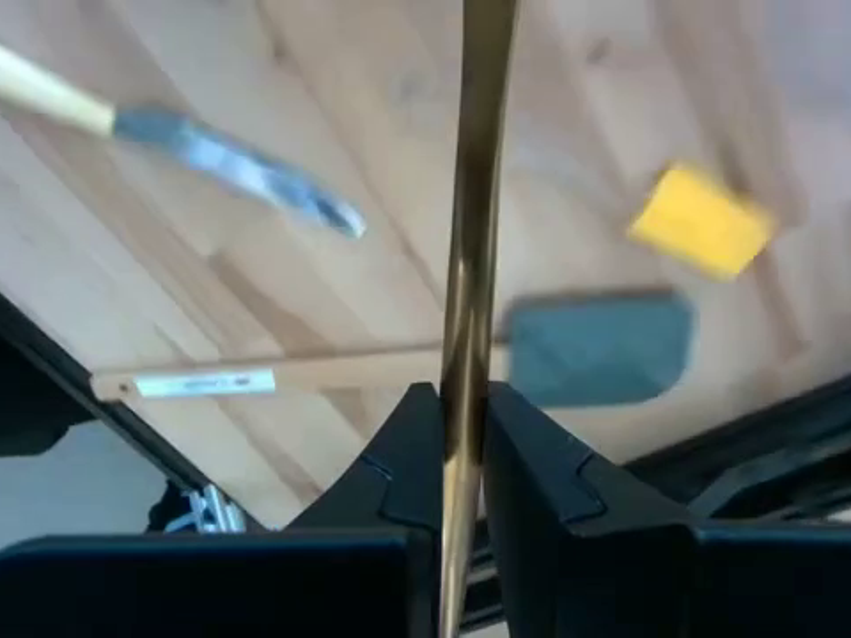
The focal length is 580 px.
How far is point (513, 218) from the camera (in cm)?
25.0
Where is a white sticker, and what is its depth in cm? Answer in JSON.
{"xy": [249, 381], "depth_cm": 29.8}
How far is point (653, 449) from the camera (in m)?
0.316
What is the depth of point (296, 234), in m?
0.256
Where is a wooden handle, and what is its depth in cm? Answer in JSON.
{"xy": [0, 73], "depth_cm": 21.5}
